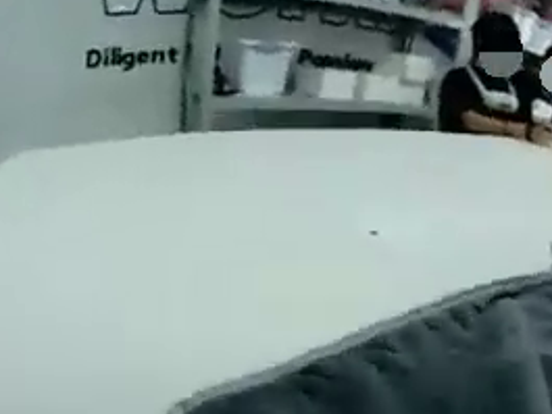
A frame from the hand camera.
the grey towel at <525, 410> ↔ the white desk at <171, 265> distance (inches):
11.5
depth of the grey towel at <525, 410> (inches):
7.0
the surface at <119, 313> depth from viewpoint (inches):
11.8
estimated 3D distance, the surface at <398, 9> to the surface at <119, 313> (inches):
93.2
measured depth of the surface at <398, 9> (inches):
87.1
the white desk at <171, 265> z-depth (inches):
14.6
